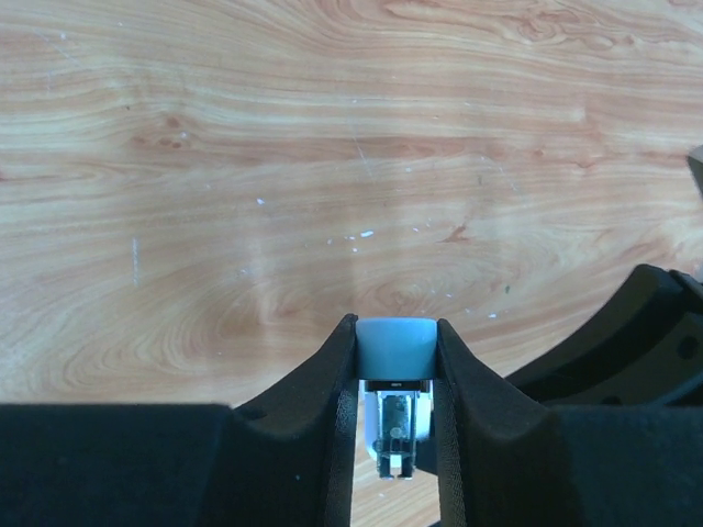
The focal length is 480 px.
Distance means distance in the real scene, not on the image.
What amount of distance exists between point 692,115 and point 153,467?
0.64m

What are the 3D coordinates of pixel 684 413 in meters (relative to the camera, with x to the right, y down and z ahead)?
(0.024, 0.011, 0.032)

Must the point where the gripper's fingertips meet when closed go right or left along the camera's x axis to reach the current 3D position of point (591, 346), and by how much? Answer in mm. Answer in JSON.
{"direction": "right", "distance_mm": 80}

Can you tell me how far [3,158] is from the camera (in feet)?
0.73

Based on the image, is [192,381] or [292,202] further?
[292,202]

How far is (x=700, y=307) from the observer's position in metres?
0.15

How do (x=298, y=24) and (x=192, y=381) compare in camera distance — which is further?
(x=298, y=24)

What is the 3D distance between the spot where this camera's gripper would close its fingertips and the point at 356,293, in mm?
154

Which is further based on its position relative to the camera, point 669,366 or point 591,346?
point 591,346

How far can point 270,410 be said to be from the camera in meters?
0.08

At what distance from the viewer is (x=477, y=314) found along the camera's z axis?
1.147 ft

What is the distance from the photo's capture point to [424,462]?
0.19 metres

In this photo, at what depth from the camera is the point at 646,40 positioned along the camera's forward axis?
1.477 ft

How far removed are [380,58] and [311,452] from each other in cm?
29.2

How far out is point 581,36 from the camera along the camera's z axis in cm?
40.3

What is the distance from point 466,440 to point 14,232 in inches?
9.03

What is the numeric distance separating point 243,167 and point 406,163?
0.11 meters

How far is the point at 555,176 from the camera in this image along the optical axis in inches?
15.30

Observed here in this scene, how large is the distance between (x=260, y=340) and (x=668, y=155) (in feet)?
1.52

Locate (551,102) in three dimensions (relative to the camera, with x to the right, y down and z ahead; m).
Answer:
(0.169, -0.136, 0.385)

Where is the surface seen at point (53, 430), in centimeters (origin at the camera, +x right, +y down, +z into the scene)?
(-2.1, 1.2, 3.5)

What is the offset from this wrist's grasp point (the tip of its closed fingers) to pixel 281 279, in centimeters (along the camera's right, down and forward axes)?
(-5.4, -1.1, 13.2)

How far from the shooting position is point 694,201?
501 millimetres

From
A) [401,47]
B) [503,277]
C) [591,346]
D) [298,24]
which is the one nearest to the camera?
[591,346]

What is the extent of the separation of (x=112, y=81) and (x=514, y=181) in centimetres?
27.5

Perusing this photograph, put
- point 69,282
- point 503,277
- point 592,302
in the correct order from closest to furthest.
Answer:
point 69,282, point 503,277, point 592,302

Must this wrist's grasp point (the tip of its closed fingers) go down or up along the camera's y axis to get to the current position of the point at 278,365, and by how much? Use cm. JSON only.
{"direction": "down", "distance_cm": 3.9}
